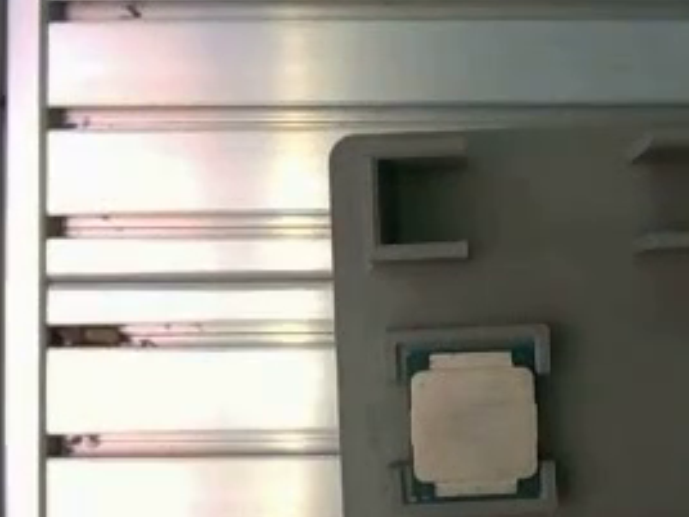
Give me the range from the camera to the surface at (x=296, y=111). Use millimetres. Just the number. 377
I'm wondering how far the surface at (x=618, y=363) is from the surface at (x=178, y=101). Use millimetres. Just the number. 185
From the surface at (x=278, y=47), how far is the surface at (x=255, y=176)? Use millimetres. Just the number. 48
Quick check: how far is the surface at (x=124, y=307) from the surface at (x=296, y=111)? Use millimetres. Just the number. 94
